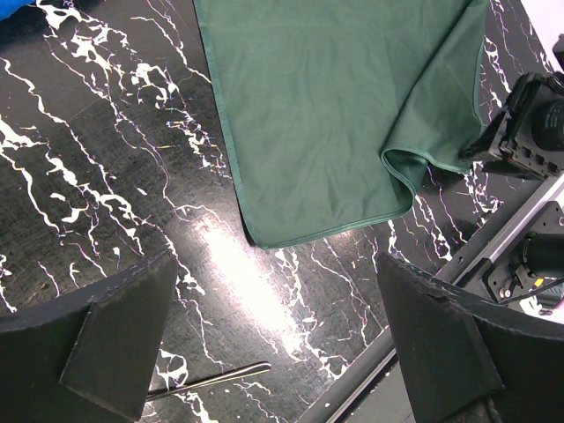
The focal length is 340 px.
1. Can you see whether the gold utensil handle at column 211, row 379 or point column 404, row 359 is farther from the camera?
the gold utensil handle at column 211, row 379
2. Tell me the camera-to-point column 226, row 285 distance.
34.9 cm
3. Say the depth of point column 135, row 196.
32.2 cm
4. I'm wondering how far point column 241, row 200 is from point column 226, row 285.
8.8 cm
